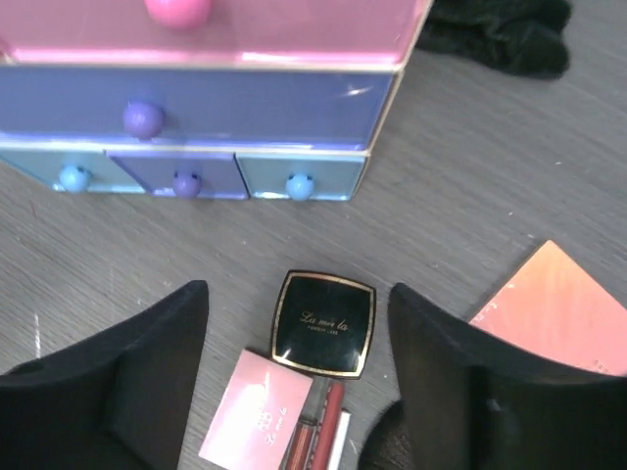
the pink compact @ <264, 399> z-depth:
280 mm.
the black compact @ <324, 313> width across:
65 mm.
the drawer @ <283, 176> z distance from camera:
275 mm.
